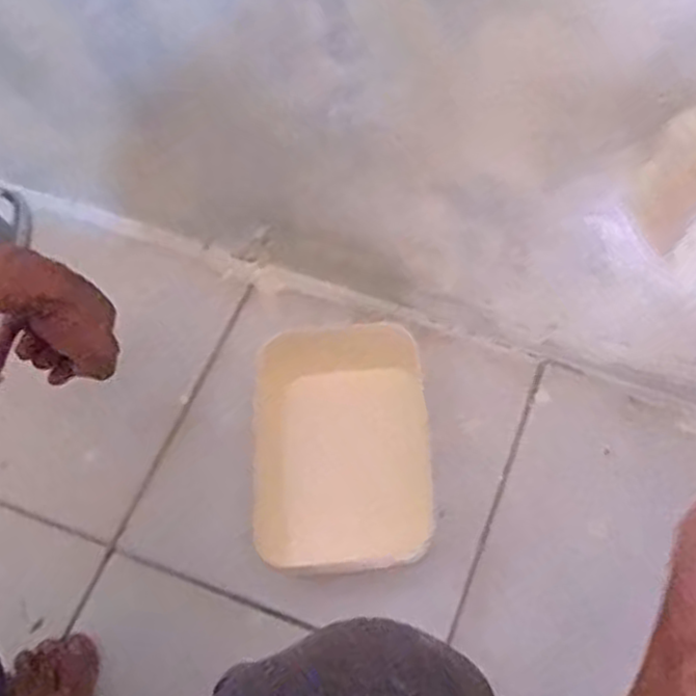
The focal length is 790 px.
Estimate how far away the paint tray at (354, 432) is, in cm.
68.1
